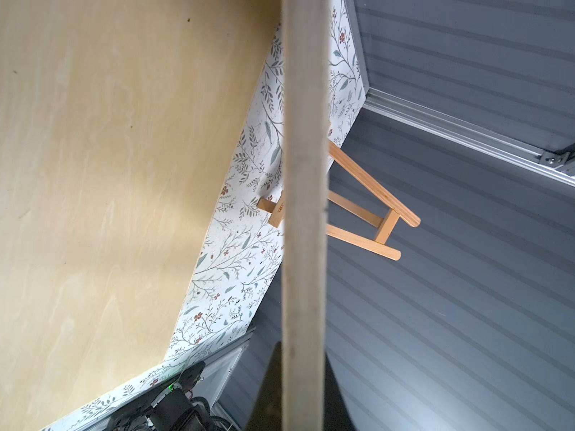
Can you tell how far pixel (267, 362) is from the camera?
734 millimetres
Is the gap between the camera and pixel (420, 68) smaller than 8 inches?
no
